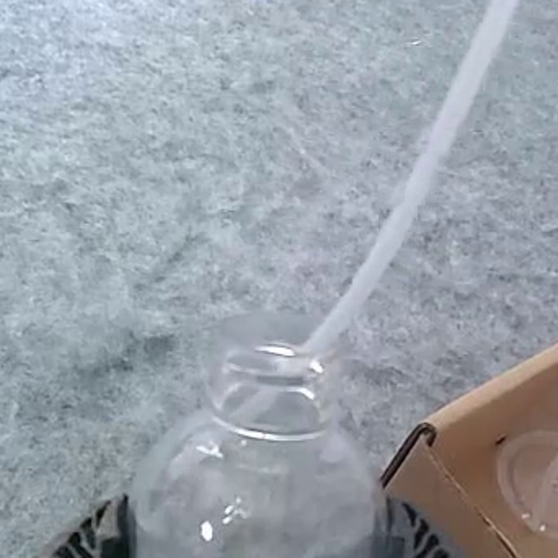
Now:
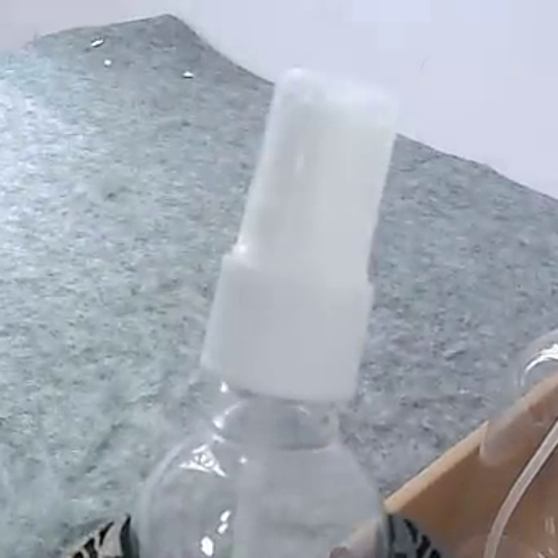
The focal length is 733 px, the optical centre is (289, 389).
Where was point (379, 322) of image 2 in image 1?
[480, 176]
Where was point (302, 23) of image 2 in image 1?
out of view
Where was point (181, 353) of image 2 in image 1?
[267, 169]
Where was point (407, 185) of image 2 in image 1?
[541, 16]
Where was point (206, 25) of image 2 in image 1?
out of view
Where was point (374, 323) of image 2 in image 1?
[474, 177]
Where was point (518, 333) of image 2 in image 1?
out of view
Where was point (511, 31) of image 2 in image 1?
out of view
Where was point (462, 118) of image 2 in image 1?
out of view
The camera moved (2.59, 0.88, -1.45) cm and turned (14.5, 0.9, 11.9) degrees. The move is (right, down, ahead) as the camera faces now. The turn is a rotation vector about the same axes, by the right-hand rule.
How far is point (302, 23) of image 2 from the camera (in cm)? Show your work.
In image 1: out of view, so can't triangulate
Depth ≈ 59.9 cm
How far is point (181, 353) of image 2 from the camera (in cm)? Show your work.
In image 1: (267, 169)
Lens distortion: small
With the camera's turn undone = (267, 169) rotated by (-14.5, -0.9, -11.9) degrees = (232, 369)
Shift in x = 232 - 181 = 51 px
Pixels from centre = 232 - 289 = -57 px
Depth = (focal length * move right - pixels from centre * move ahead) / shift = (733 * 2.59 - (-57) * (-1.45)) / 51 = (1898.47 - 82.65) / 51 = 1815.82 / 51 = 35.6 cm
